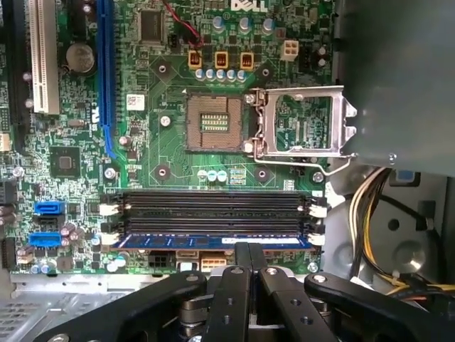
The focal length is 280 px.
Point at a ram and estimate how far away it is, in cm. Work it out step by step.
Position in the image: (214, 241)
Endpoints: (117, 241), (311, 244)
Span in the image = sqrt((311 - 117)^2 + (244 - 241)^2) = 194 px
Physical span: about 13.7 cm
Distance = focal length * physical span / span in the image = 280 * 13.7 / 194 = 19.8 cm
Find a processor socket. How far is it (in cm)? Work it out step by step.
Position in the image: (214, 123)
Endpoints: (186, 123), (241, 123)
Span in the image = 241 - 186 = 55 px
Physical span: about 4.0 cm
Distance = focal length * physical span / span in the image = 280 * 4.0 / 55 = 20.4 cm
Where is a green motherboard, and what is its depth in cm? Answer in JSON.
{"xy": [164, 152], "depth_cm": 21.0}
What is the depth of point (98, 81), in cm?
19.7
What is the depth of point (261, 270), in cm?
12.1
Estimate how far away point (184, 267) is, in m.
0.205
